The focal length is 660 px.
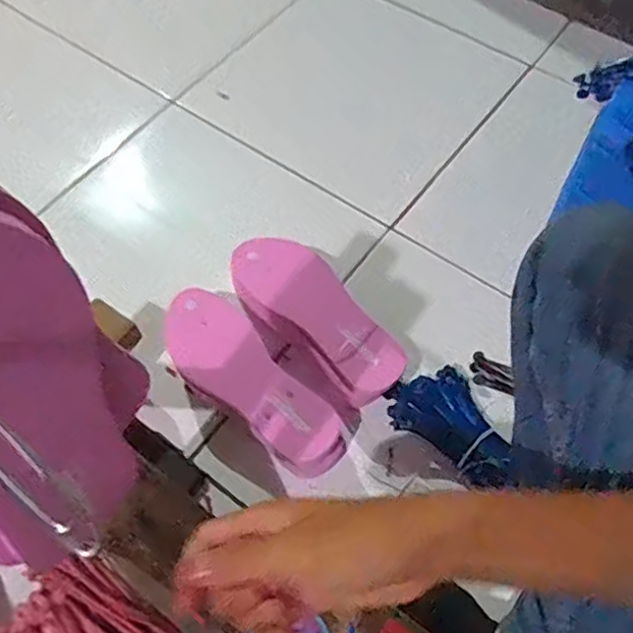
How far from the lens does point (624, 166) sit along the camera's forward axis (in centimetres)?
63.0

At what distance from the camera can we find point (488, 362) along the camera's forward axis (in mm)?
760

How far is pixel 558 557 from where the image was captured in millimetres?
358

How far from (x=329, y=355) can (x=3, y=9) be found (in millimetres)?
830

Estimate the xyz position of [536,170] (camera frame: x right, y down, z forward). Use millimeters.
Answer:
(284, -188, 850)

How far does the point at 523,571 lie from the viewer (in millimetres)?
355

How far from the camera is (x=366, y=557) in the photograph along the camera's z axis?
33.3cm

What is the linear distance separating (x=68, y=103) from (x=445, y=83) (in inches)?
23.38

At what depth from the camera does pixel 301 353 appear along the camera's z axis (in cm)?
71.7

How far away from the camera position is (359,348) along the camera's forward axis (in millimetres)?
711

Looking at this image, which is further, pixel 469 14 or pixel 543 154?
pixel 469 14

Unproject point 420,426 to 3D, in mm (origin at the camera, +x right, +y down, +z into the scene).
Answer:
(114, 121, 720)

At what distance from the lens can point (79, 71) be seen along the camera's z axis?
99.0 cm

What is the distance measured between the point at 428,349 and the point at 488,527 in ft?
1.430

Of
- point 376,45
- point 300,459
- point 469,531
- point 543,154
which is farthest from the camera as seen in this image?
point 376,45

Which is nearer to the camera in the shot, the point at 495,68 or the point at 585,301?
the point at 585,301

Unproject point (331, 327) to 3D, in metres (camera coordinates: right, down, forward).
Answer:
(0.016, 0.012, 0.718)

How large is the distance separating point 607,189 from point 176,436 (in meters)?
0.519

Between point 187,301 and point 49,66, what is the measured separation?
502mm

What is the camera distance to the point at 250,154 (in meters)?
0.923

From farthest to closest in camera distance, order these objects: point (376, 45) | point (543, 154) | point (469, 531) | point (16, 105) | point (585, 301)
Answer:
1. point (376, 45)
2. point (16, 105)
3. point (543, 154)
4. point (585, 301)
5. point (469, 531)

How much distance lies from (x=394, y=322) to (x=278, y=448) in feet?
0.750

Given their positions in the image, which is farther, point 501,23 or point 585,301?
point 501,23
